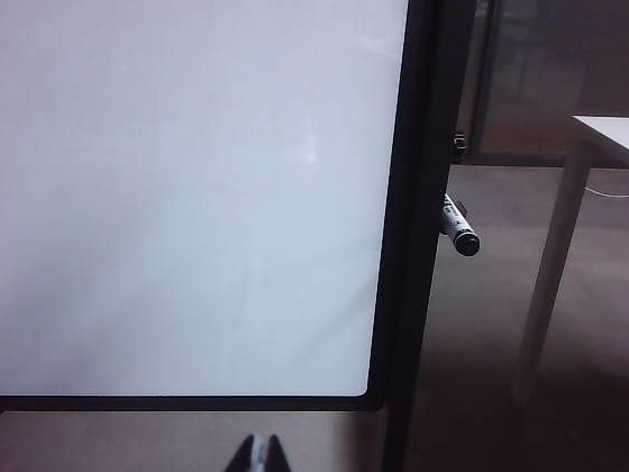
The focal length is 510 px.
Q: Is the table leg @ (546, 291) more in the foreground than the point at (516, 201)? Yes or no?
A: yes
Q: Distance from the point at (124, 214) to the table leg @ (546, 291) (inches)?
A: Around 43.2in.
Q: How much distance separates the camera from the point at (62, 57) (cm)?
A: The depth is 31.8cm.
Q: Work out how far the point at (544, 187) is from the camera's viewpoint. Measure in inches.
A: Its depth is about 108.0in.
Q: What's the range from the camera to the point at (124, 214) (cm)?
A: It's roughly 36.4cm from the lens.
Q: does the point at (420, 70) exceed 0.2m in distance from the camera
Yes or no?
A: yes
